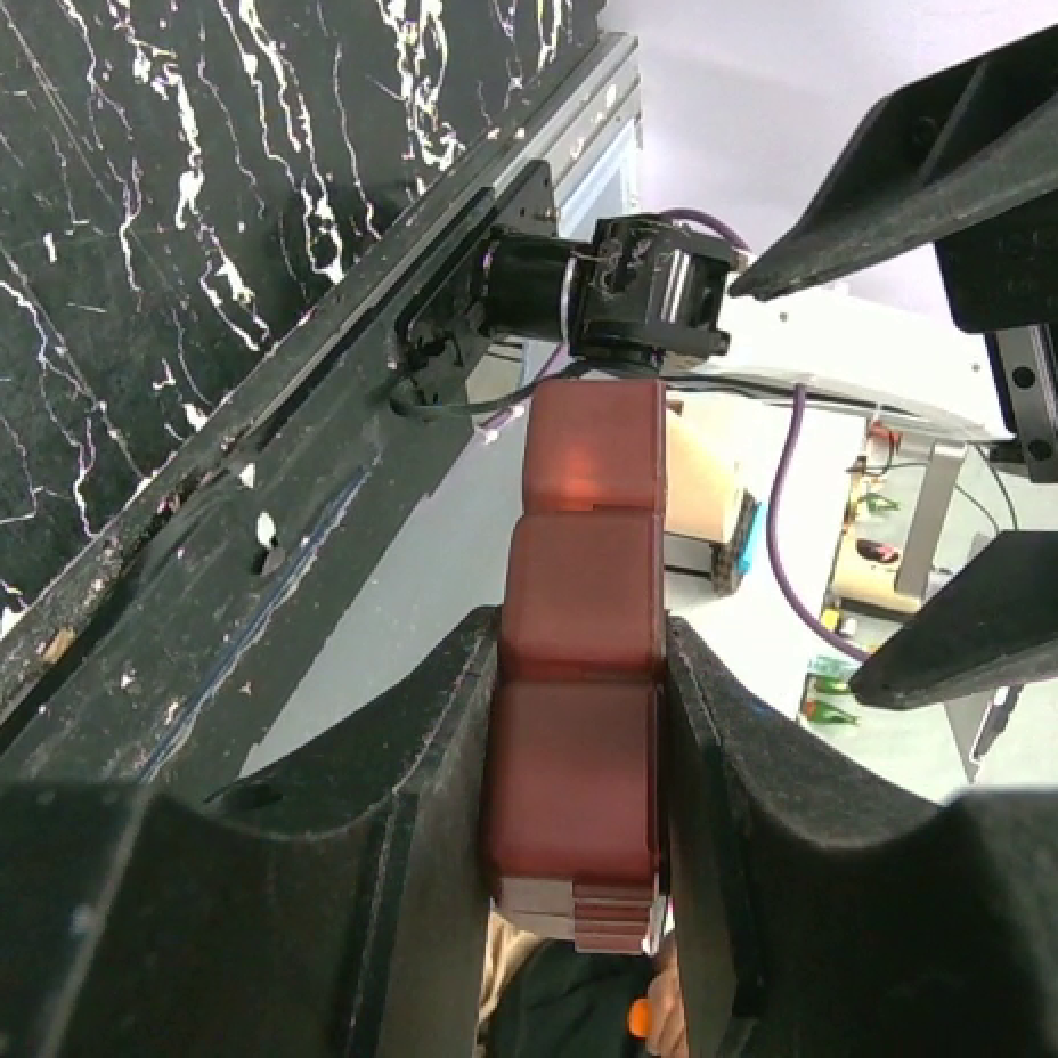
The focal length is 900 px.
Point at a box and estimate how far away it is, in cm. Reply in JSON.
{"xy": [587, 719], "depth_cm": 11.6}
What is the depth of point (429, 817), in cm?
7.8
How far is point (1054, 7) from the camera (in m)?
0.588
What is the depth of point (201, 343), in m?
0.343
